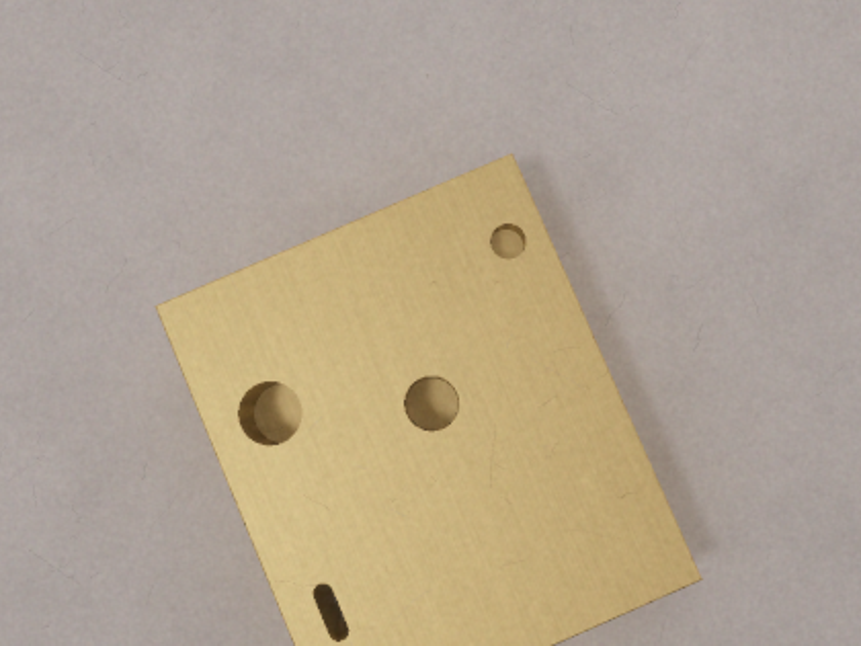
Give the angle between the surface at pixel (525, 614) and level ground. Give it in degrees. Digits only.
0
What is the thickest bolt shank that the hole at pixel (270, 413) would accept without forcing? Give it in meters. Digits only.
0.018
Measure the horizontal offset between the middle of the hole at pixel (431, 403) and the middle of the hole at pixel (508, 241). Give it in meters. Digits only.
0.050
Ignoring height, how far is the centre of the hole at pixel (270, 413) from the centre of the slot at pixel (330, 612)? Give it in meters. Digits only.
0.056
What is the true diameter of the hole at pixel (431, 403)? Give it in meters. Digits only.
0.015
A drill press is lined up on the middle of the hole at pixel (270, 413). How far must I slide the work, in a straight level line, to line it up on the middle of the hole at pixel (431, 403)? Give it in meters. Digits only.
0.045
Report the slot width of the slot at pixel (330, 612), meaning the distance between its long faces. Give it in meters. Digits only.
0.006
